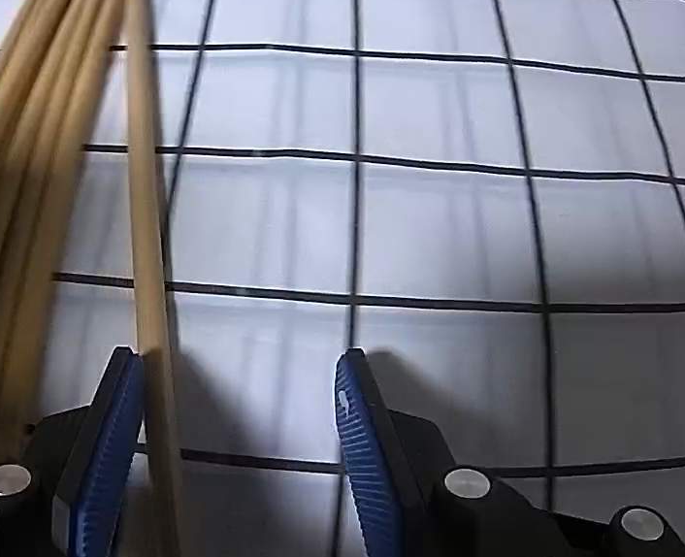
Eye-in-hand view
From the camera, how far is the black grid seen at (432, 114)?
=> 161 mm
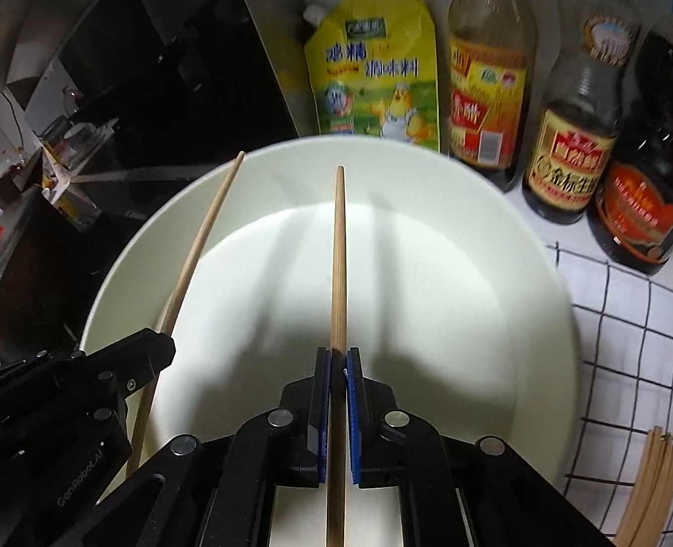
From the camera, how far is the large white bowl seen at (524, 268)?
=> 134 mm
